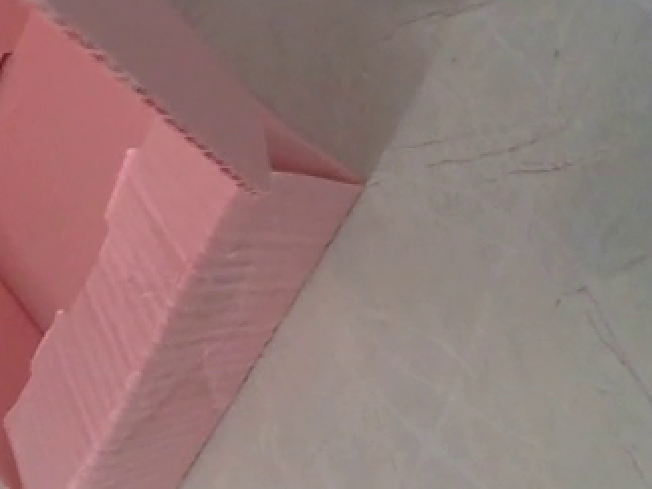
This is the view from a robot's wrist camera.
- Which would the camera see as farther away: pixel x=308, y=278 or pixel x=536, y=270?
- I'd go with pixel x=308, y=278.
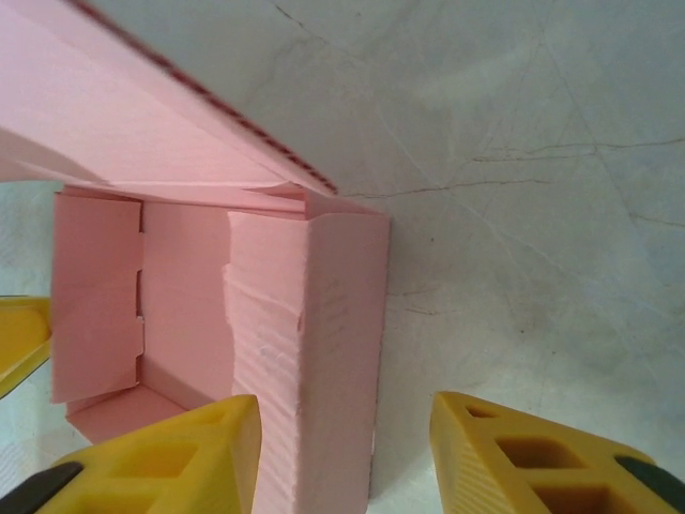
- Which would the camera see as farther away: pixel x=650, y=88 or pixel x=78, y=293?
- I'd go with pixel x=78, y=293.
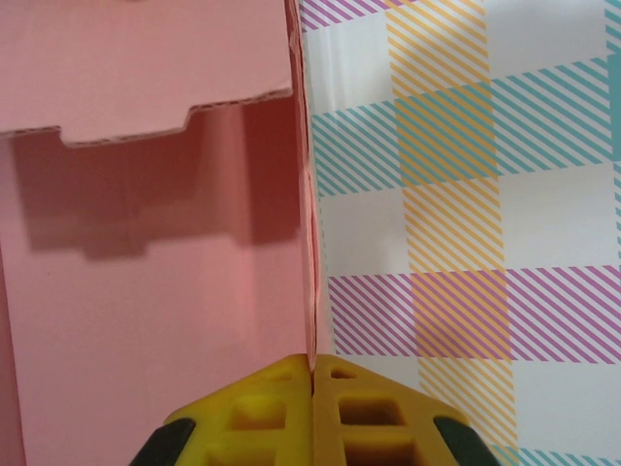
- Which would the camera see as farther away: pixel x=496, y=272 or pixel x=333, y=366?
- I'd go with pixel x=496, y=272.
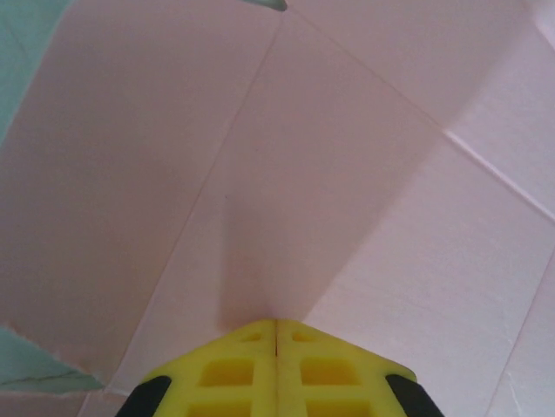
- Which would the camera see as farther away: pixel x=68, y=105 or pixel x=435, y=341?
- I'd go with pixel x=435, y=341.
